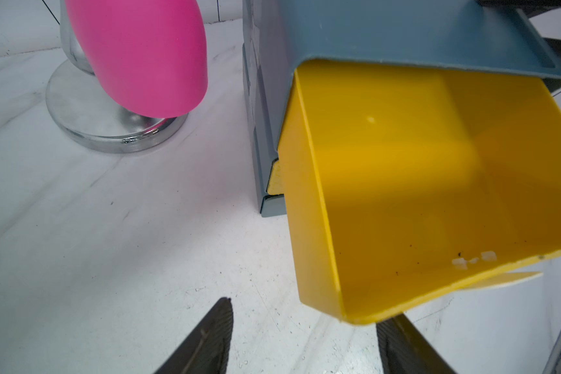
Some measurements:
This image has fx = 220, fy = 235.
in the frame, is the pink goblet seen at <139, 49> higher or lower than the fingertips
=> Higher
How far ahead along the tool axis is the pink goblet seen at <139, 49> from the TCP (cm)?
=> About 8.8cm
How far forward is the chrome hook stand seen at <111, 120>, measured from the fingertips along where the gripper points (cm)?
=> About 19.3cm
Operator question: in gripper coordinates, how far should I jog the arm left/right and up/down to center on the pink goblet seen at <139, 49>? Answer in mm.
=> Left by 95mm, up by 94mm
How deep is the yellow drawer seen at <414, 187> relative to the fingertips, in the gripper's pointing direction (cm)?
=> About 8.7cm
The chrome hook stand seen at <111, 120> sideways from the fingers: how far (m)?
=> Left by 0.216m
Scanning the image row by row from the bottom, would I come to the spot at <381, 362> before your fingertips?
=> Yes
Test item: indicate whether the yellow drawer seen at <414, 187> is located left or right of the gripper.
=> Right
